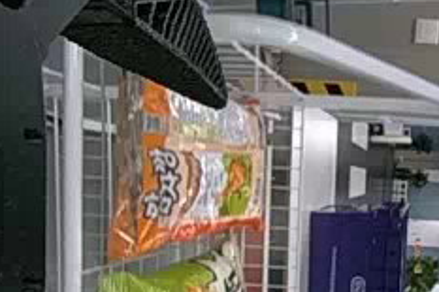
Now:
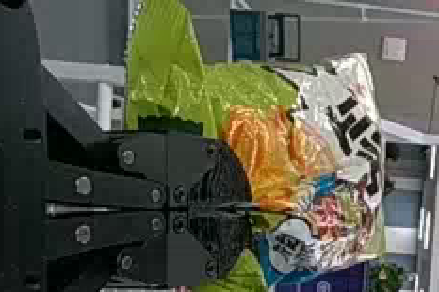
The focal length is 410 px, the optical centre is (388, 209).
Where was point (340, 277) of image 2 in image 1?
[376, 274]
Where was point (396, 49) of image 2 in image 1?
[429, 32]
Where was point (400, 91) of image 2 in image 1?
[435, 75]
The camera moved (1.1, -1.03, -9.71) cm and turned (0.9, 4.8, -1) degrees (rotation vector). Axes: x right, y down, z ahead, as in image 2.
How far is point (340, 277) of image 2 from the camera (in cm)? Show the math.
In image 1: (376, 274)
Lens distortion: small
With the camera's turn undone = (376, 274) rotated by (-0.9, -4.8, 1) degrees = (340, 281)
Shift in y = 281 − 277 = 4 px, too small to triangulate
Estimated depth ≈ 147.8 cm
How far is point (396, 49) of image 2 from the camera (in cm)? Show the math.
In image 1: (429, 32)
Lens distortion: small
With the camera's turn undone = (429, 32) rotated by (-0.9, -4.8, 1) degrees = (397, 41)
Shift in y = 41 − 49 = -8 px, too small to triangulate
Estimated depth ≈ 225.8 cm
